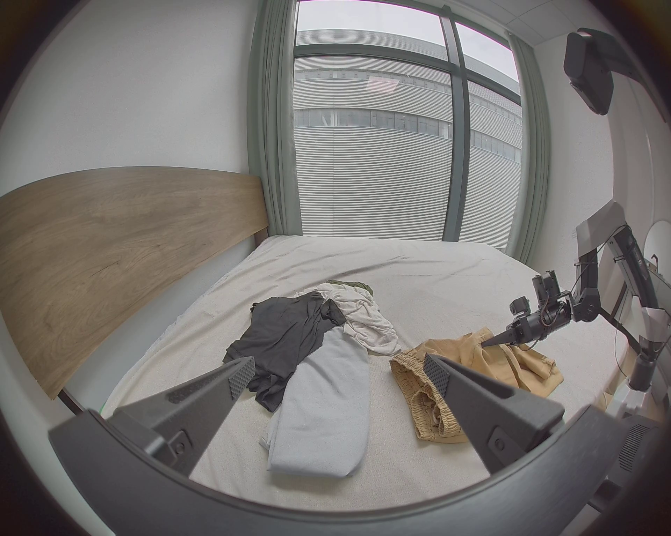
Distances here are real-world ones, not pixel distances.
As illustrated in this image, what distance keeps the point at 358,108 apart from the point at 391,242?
1122 mm

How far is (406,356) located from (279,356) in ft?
0.878

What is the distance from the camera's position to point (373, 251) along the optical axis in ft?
3.575

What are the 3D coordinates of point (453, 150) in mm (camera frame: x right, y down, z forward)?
(1036, -1041, 1240)

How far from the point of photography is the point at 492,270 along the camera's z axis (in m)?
0.847

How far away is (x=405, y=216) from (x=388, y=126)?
2.561ft

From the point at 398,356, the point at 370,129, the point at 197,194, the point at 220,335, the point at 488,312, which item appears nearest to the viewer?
the point at 398,356

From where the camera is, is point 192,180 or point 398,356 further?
point 192,180

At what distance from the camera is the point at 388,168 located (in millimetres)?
1340

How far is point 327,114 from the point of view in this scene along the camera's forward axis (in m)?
1.169

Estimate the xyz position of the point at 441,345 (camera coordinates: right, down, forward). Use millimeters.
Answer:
(250, 181, 368)

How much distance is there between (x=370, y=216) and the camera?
1.482 m

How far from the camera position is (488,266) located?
2.944 ft

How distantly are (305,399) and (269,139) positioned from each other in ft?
4.774

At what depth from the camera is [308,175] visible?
1355 millimetres

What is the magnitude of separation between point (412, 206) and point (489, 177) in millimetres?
813

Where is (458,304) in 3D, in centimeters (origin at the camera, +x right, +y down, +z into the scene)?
(44.9, 13.2, 57.7)

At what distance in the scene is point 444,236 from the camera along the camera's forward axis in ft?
5.062

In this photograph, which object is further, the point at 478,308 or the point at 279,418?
the point at 478,308

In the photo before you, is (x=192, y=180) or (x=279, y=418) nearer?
(x=279, y=418)

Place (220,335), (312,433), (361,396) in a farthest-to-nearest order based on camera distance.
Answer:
1. (220,335)
2. (361,396)
3. (312,433)

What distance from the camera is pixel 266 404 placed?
0.865ft

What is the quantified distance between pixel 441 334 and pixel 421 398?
0.773 feet
